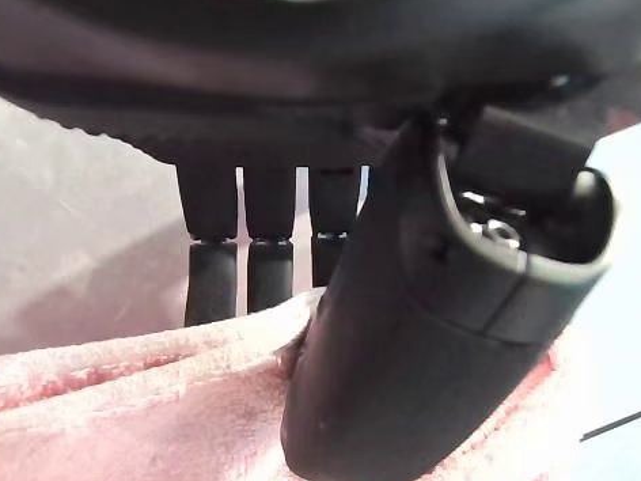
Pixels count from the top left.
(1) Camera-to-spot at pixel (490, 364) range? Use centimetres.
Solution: 5.7 cm.
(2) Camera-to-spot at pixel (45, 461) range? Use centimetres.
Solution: 10.6 cm.
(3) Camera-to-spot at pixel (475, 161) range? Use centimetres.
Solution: 5.5 cm.
